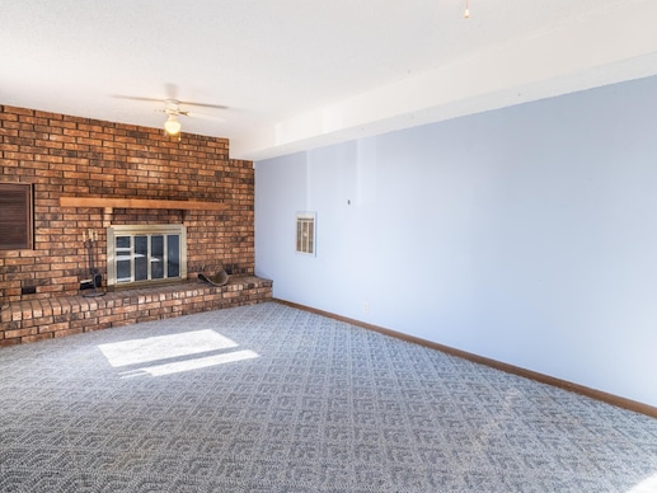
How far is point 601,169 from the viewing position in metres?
2.85

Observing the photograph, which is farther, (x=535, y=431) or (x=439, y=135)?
(x=439, y=135)

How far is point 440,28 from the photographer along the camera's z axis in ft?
8.00

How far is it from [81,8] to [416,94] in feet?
7.95

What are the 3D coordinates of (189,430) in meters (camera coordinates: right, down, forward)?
(-0.83, 1.10, 2.40)

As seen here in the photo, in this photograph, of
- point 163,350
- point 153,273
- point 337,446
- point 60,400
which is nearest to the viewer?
point 337,446

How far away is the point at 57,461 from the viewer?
2.05 meters

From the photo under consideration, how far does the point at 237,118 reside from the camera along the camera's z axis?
4.56 metres

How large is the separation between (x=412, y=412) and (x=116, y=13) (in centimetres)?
306

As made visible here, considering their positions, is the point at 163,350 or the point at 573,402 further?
the point at 163,350

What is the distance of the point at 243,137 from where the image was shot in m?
5.43

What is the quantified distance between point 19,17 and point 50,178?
102 inches

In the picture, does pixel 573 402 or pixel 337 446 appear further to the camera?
pixel 573 402

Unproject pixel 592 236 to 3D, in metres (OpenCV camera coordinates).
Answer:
(1.90, -0.07, 2.92)

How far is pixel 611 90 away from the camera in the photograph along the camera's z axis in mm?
2764

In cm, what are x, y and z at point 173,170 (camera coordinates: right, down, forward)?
(-212, -104, 529)

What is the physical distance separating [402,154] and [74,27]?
2.95 meters

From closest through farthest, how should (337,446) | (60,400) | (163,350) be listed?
(337,446) < (60,400) < (163,350)

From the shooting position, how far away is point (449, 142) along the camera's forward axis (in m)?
3.71

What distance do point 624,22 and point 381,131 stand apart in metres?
2.22

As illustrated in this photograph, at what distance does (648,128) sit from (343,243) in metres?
2.99

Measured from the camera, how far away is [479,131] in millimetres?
3487

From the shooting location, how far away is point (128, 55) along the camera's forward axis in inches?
108
